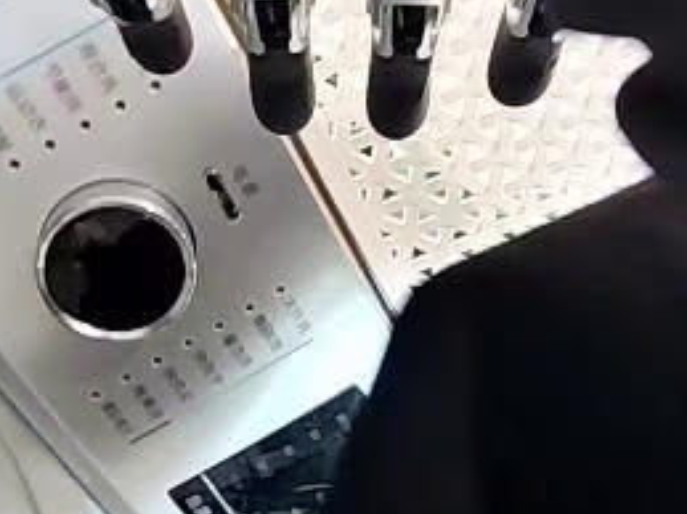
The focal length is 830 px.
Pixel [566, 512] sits 119 mm from the camera.
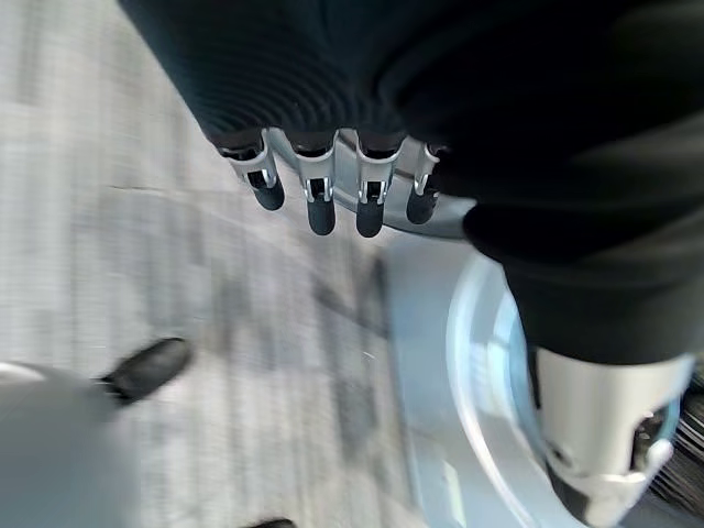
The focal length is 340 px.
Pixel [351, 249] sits 607 mm from the camera.
